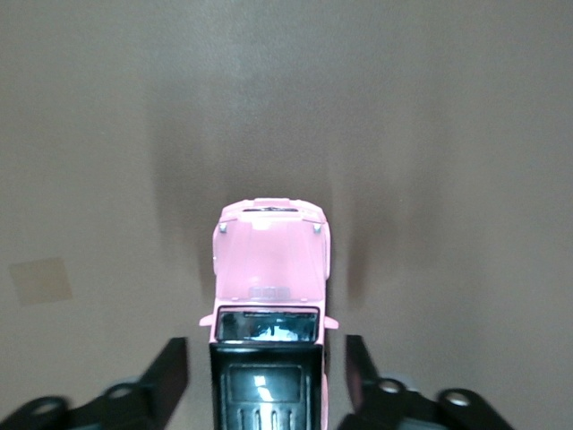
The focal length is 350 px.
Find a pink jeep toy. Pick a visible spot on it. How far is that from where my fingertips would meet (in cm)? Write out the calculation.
Where the fingertips would meet: at (267, 350), depth ≈ 16.4 cm
Pink jeep toy: at (267, 322), depth ≈ 12.3 cm
Ahead = object depth − fingertip depth = 12.3 − 16.4 = -4.1 cm
Right of the fingertips ≈ 0.3 cm
Down from the fingertips ≈ -2.6 cm
Straight-line distance = √(ahead² + right² + down²) = √((-4.1)² + 0.3² + (-2.6)²) = 4.9 cm
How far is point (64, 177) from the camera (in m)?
0.154
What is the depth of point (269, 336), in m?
0.121
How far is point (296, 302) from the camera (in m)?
0.128
